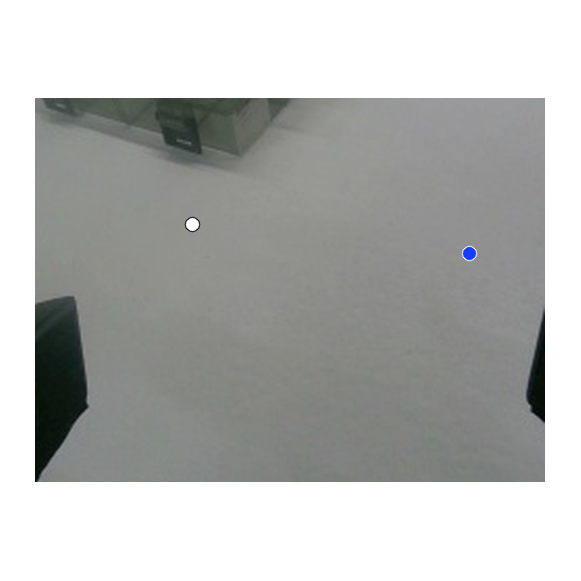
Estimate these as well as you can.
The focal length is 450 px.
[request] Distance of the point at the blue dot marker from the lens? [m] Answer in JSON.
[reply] {"result_m": 0.223}
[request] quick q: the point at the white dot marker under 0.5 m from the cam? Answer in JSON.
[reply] {"result": true}
